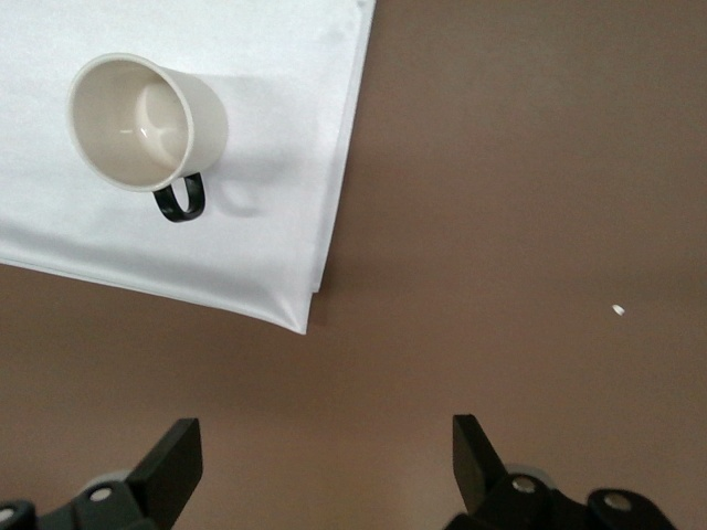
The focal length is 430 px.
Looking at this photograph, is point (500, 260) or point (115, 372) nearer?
point (500, 260)

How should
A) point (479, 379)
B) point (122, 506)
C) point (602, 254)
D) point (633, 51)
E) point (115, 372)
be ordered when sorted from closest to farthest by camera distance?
point (122, 506), point (633, 51), point (602, 254), point (479, 379), point (115, 372)

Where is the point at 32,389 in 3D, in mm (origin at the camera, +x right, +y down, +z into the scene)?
(-377, 143, 492)

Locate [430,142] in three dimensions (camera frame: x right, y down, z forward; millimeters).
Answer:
(65, -109, 376)

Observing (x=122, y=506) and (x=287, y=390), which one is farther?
(x=287, y=390)

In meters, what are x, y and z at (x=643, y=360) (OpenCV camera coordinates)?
(0.285, 0.093, 0.421)

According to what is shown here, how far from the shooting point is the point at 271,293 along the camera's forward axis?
426 mm

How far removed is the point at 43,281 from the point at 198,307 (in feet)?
0.558

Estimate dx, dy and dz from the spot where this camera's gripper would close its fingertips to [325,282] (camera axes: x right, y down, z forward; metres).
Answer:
(-0.020, -0.045, 0.259)

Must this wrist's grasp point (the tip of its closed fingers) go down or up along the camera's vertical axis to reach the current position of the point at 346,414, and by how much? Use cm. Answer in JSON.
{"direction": "down", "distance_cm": 10.2}

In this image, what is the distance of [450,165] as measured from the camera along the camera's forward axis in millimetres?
381

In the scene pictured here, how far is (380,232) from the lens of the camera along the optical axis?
404 millimetres

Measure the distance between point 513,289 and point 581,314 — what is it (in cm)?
7.2

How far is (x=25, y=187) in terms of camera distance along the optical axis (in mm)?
417

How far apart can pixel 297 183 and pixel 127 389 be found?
0.310 m

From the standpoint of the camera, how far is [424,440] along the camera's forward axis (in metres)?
0.470

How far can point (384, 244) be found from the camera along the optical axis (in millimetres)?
407

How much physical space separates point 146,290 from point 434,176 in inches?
12.27

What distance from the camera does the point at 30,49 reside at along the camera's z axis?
377 mm

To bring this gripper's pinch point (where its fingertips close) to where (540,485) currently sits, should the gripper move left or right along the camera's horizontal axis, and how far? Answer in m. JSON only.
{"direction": "right", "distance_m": 0.056}

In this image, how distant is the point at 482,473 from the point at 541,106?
33.5cm

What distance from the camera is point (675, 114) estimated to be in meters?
0.353

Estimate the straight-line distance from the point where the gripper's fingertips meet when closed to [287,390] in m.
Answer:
0.316

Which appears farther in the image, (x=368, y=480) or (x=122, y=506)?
(x=368, y=480)

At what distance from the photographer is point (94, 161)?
336 mm

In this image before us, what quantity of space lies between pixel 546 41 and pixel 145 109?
0.352m

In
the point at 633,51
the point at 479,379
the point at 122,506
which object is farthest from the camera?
the point at 479,379
